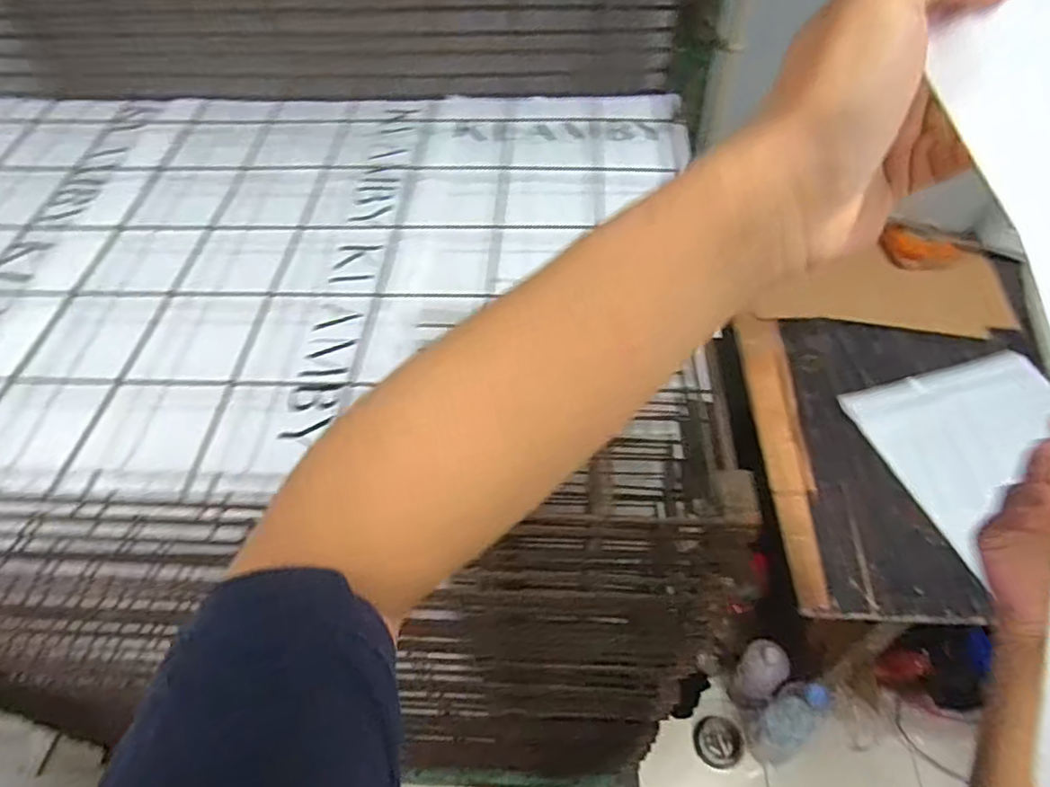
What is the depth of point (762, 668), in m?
1.256
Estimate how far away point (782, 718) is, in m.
1.157
